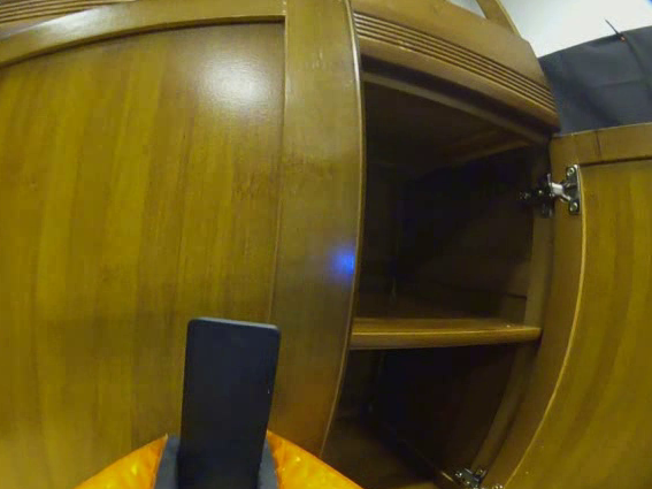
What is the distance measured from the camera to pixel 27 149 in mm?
143

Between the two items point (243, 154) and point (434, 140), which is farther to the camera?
point (434, 140)

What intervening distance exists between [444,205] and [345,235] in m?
0.436

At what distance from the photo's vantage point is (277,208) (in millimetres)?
155

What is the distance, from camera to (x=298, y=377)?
14.5 centimetres

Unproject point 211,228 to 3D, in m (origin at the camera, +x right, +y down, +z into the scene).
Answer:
(-0.049, -0.008, 0.153)

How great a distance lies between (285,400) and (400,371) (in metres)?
0.512

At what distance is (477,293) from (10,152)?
0.502 m

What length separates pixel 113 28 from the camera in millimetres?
148

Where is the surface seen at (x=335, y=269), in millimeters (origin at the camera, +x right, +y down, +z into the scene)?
(4, 11, 149)

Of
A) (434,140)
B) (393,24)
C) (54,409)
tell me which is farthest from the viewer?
(434,140)

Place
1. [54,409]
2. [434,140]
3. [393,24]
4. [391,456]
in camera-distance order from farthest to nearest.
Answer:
[391,456] > [434,140] > [393,24] > [54,409]

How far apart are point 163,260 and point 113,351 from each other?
0.057 metres

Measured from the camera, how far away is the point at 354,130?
150mm

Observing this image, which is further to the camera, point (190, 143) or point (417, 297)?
point (417, 297)

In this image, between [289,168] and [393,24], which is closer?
[289,168]

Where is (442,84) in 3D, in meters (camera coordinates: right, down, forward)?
(0.114, -0.157, 0.289)

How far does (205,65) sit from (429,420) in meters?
0.560

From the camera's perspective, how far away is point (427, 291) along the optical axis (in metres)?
0.565

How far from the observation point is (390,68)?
10.75 inches

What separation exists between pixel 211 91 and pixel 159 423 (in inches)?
7.26

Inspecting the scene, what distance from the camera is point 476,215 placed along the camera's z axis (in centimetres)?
47.2

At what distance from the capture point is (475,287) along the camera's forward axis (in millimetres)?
461
